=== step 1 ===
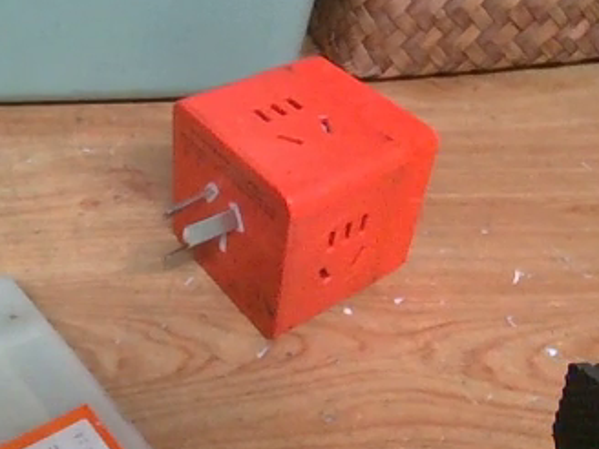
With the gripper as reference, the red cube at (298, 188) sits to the right.
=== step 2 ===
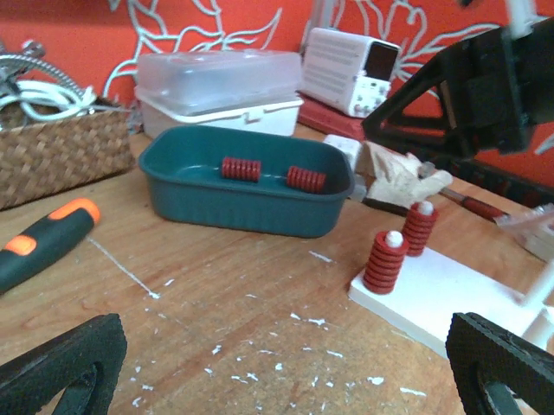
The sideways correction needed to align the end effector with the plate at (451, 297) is 0.157 metres right.
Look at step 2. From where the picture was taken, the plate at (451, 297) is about 0.318 metres away.
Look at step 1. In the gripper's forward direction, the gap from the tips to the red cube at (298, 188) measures 0.096 metres.
